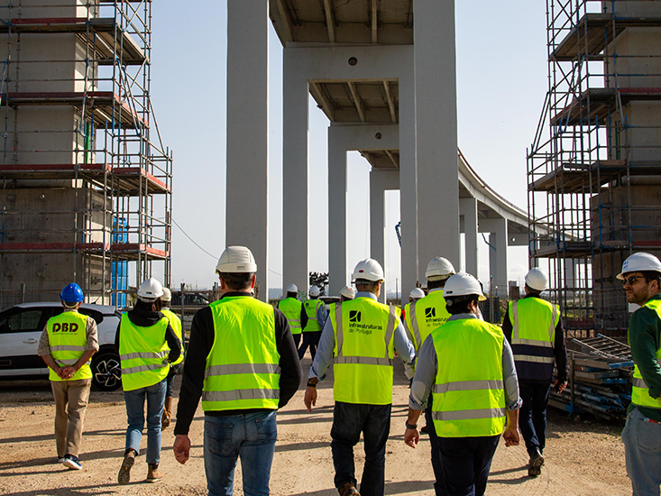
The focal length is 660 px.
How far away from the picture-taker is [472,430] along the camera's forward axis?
3.90m

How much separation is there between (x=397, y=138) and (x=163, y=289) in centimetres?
2363

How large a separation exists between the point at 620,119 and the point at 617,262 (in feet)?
12.5

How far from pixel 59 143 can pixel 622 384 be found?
561 inches

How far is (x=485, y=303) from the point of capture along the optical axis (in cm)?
2750

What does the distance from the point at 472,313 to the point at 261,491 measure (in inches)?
65.2

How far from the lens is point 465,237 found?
44937 millimetres

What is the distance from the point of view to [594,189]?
759 inches

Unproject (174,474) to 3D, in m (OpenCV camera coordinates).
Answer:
(-1.45, 2.11, 6.13)

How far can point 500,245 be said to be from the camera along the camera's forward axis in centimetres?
5574

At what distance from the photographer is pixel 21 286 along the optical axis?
16.2 meters

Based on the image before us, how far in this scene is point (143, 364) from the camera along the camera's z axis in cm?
596

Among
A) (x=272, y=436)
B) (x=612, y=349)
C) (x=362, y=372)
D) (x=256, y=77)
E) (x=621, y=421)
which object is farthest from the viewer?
(x=256, y=77)

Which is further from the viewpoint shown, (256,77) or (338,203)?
(338,203)

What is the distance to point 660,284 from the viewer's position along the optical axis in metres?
3.98

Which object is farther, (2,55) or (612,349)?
(2,55)

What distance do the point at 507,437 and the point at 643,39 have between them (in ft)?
55.0

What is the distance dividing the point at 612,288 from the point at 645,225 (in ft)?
6.11

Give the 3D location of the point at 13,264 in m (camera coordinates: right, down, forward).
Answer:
(-8.04, 0.42, 16.65)

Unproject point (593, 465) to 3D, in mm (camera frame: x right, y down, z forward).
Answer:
(2572, 2130, 6540)

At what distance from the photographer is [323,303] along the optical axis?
46.1 ft

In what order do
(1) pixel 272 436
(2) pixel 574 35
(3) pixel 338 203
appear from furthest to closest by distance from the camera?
(3) pixel 338 203, (2) pixel 574 35, (1) pixel 272 436

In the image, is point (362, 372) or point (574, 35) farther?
point (574, 35)
